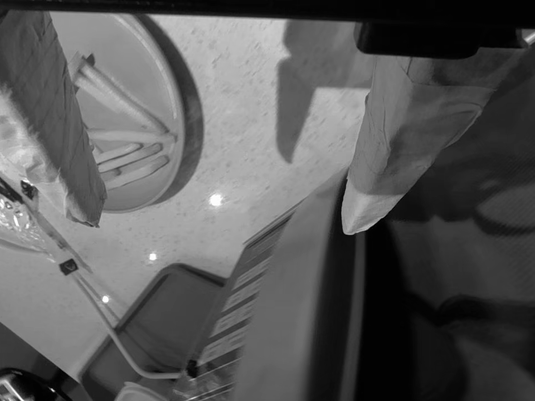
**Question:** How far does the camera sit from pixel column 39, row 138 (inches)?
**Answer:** 3.3

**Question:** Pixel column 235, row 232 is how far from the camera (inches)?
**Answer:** 12.4

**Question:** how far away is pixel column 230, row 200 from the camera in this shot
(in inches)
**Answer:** 11.8

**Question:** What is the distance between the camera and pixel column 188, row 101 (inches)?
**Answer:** 10.5

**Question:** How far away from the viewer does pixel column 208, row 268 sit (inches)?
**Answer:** 13.5

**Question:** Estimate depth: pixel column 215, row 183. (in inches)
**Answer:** 11.6

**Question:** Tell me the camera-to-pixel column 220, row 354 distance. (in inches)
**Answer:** 6.9

